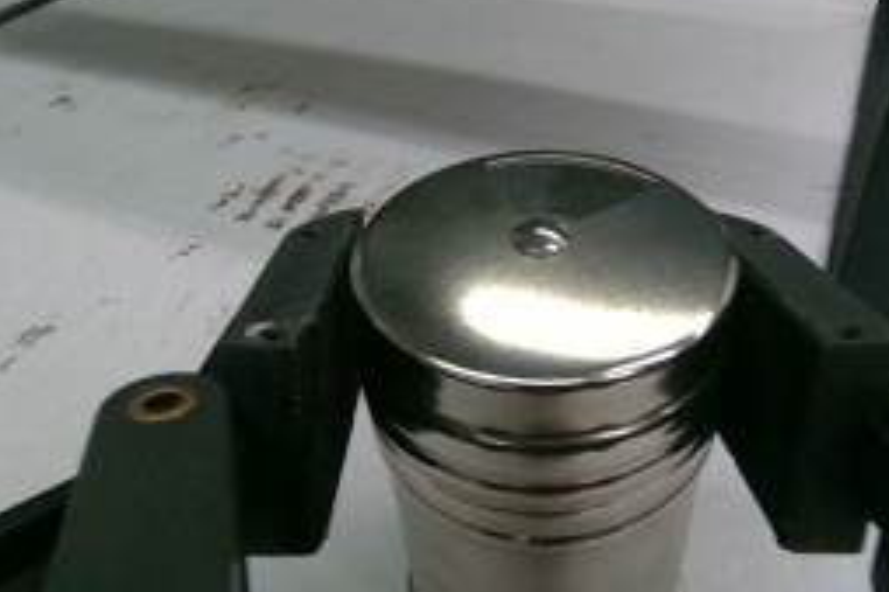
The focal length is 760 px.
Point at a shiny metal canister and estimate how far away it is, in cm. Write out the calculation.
Location: (544, 267)
Edges: (369, 401), (712, 401)
Apparent span = 712 − 369 = 343 px
Physical span ≈ 3.4 cm
Depth = focal length × physical span ÷ apparent span = 760 × 3.4 ÷ 343 = 7.5 cm
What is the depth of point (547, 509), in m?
0.072
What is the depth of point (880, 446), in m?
0.068
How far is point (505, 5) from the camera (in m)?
0.348
